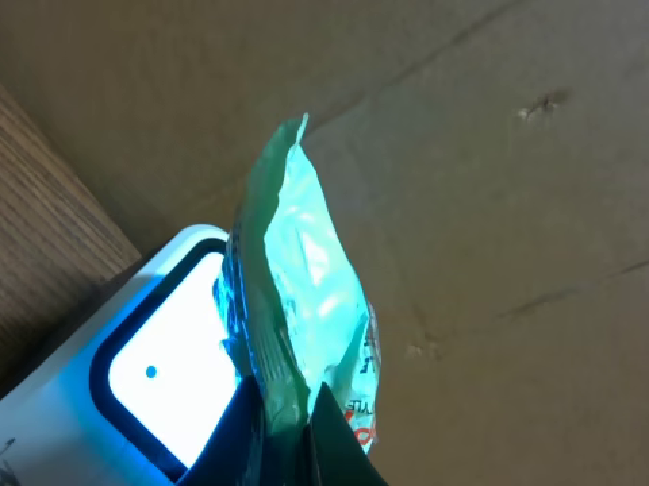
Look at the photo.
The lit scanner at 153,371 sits 13.8 cm from the camera.
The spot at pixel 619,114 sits 20.1 cm from the camera.
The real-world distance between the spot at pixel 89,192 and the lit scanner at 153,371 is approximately 15.1 cm.
